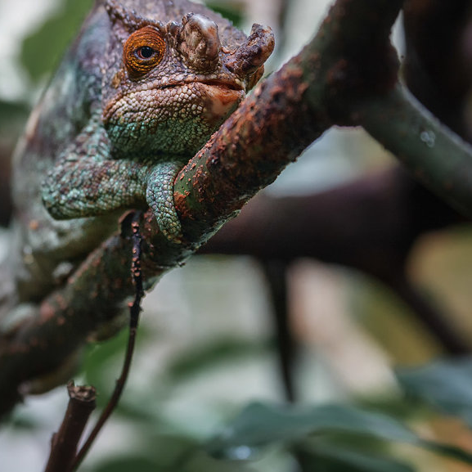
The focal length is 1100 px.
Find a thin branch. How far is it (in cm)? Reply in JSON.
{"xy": [128, 352], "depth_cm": 45.6}
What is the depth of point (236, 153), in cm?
37.9
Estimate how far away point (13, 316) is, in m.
0.597
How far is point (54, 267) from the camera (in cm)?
55.9
